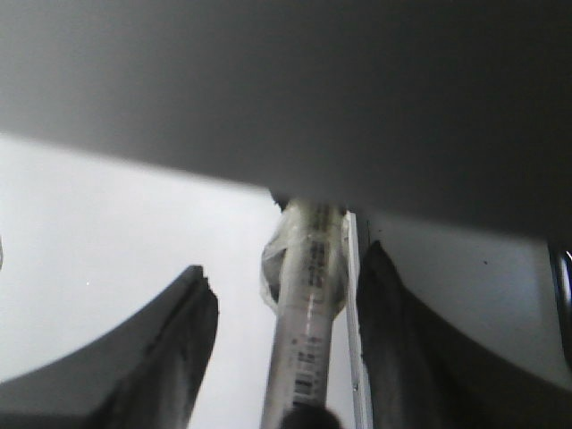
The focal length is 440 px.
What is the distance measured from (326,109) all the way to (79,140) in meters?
0.076

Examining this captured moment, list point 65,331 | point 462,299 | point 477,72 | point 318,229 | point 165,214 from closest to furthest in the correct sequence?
point 477,72, point 318,229, point 65,331, point 165,214, point 462,299

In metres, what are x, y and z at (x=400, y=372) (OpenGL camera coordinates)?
(0.023, -0.036, -0.090)

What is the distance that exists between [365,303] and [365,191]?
0.030 m

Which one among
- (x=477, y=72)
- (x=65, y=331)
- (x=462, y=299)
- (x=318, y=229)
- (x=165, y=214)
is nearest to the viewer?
(x=477, y=72)

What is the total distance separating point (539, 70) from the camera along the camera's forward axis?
3.01 inches

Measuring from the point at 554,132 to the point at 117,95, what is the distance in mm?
97

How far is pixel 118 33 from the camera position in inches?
3.63

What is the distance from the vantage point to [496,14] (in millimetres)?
70

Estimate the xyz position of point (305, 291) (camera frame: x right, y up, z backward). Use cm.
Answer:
(0.5, -2.6, -11.8)

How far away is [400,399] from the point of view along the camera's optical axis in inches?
3.47

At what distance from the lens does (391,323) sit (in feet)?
0.317

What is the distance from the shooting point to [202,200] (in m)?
0.324

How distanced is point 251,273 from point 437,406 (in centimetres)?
26.4

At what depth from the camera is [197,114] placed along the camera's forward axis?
0.344ft

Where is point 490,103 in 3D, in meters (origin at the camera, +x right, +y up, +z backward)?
(0.039, 0.017, -0.084)

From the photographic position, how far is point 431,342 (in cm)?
8.3

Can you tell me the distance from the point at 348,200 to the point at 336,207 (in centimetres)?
2.6

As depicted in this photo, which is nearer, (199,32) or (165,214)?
(199,32)

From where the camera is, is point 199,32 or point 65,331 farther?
point 65,331

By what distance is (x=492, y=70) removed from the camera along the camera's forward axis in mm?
78

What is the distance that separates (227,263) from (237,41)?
0.256m

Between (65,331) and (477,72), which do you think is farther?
(65,331)
